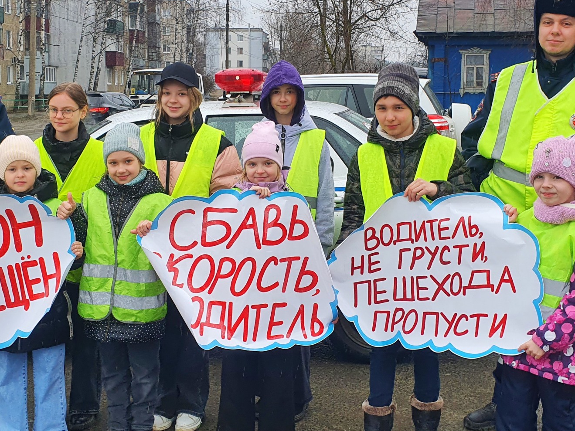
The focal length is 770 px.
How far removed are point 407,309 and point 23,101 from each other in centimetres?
4230

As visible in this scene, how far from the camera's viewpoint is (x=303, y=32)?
1149 inches

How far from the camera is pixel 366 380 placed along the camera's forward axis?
4.88 metres

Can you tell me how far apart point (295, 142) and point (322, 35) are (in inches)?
859

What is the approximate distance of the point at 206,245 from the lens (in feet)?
12.2

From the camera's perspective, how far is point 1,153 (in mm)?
3610

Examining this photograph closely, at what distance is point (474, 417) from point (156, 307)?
5.96 feet

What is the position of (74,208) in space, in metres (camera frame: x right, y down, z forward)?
(-1.04, -0.04, 3.70)

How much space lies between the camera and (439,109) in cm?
905

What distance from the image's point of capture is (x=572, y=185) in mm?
3232

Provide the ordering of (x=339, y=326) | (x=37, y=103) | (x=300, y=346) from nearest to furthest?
(x=300, y=346) < (x=339, y=326) < (x=37, y=103)

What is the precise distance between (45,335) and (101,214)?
2.12ft

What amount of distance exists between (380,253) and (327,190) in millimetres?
512

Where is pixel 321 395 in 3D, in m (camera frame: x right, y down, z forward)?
(0.21, 1.08, 4.61)

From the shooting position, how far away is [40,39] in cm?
4788

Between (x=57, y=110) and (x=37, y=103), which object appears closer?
(x=57, y=110)

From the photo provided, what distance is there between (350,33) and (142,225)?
73.1 feet

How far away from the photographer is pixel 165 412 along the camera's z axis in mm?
4134

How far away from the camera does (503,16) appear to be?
30.3 m

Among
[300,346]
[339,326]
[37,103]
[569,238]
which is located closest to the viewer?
[569,238]

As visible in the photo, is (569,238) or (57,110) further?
(57,110)

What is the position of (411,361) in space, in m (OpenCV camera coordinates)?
(0.84, 0.99, 5.26)

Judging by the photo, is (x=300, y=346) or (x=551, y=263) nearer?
(x=551, y=263)
